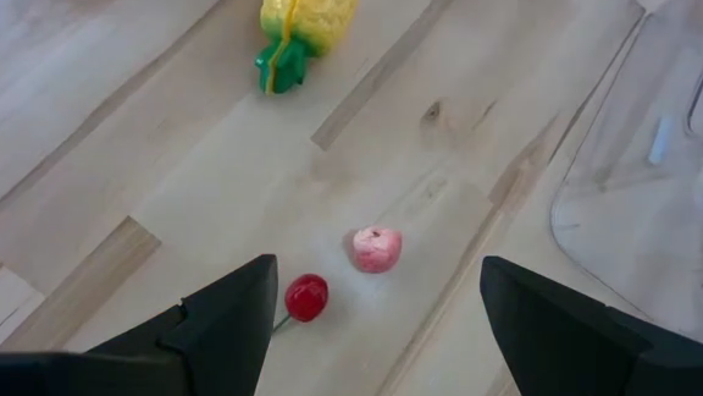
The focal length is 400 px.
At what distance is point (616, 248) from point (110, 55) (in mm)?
339

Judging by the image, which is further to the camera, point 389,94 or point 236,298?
point 389,94

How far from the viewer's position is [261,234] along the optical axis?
217mm

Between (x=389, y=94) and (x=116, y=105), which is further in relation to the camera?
(x=389, y=94)

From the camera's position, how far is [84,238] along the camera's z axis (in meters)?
0.20

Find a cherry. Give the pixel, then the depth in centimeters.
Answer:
(306, 297), 20.3 centimeters

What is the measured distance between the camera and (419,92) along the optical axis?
25.5 centimetres

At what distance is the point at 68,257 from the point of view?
193mm

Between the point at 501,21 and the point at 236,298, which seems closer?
the point at 236,298

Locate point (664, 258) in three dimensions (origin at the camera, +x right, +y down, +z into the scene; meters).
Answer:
(0.222, 0.043, 0.280)

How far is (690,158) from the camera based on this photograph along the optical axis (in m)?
0.30

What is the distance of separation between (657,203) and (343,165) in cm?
23.3

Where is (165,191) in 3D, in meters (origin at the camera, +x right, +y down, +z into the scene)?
(-0.100, -0.004, 0.209)

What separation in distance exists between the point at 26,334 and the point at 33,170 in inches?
3.15

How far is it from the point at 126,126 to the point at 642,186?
342 millimetres

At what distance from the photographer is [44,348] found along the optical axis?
0.624ft

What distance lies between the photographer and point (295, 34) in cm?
20.8

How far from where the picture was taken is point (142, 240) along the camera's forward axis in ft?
0.66
